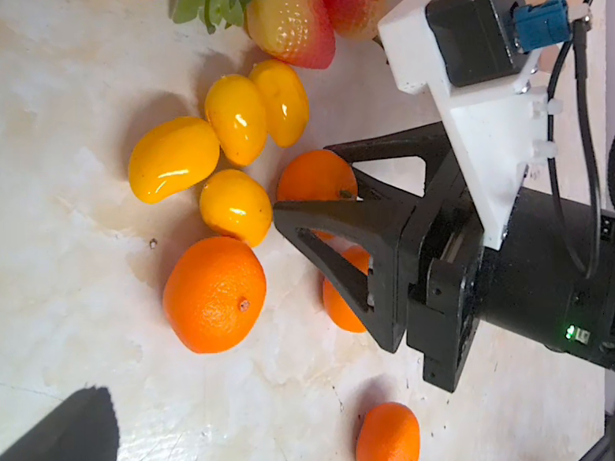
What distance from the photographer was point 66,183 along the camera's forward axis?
0.197 m

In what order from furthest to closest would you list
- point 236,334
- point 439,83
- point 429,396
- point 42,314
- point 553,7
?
point 429,396 → point 236,334 → point 42,314 → point 439,83 → point 553,7

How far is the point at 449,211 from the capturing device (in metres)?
0.207

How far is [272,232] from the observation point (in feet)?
0.882

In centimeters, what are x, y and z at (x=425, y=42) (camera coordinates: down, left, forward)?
(-6.1, -4.1, 17.1)

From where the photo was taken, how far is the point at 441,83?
176 millimetres

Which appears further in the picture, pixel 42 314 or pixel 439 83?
pixel 42 314

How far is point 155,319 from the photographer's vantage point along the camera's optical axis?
9.01 inches

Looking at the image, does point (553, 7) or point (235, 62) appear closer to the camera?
point (553, 7)

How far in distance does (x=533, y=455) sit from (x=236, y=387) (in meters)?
0.391

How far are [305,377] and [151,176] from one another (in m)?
0.142

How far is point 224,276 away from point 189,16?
9.9 centimetres

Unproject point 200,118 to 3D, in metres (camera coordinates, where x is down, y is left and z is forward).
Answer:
(-0.047, 0.046, 0.231)

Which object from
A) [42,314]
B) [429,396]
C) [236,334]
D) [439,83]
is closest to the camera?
[439,83]

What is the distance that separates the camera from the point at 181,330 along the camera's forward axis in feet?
0.705

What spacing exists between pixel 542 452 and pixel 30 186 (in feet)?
1.769

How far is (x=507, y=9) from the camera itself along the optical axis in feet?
0.527

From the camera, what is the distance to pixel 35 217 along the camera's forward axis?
0.191m

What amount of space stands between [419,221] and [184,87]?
11.2cm

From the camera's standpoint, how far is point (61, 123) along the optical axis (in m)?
0.192

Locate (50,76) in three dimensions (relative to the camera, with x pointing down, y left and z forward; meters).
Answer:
(-0.051, 0.089, 0.187)

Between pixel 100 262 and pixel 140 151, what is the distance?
0.041 m

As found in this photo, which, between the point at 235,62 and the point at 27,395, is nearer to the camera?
the point at 27,395
